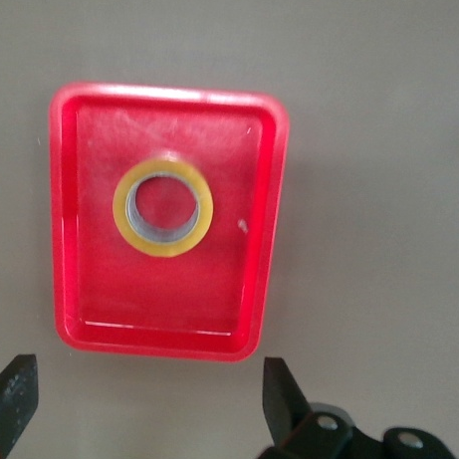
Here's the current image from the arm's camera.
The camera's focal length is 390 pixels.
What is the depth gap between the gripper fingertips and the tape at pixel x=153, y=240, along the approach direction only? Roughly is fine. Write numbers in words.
Thirty centimetres
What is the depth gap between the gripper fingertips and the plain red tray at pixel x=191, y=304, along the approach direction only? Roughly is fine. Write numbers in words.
Thirty-four centimetres
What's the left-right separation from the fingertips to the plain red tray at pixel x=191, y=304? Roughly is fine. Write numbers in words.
Three centimetres right
